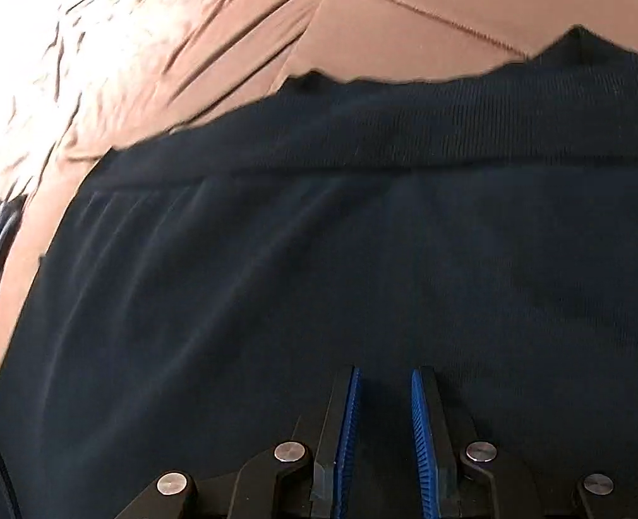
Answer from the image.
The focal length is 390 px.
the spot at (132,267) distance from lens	16.5 centimetres
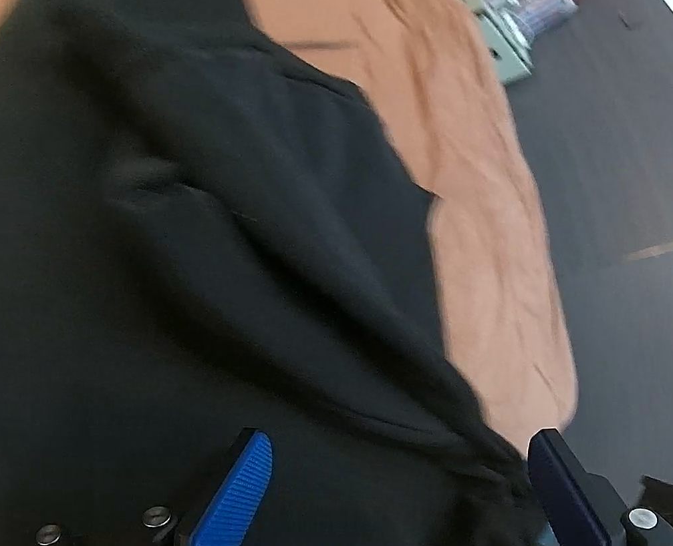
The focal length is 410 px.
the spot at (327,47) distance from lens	30.2 centimetres
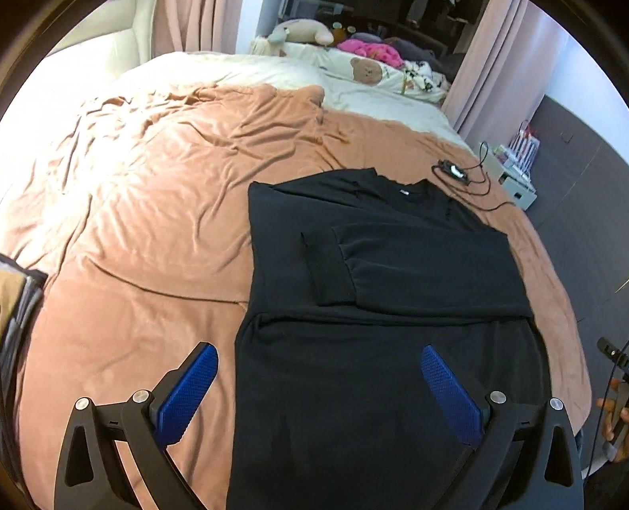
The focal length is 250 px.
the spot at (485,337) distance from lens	29.4 centimetres
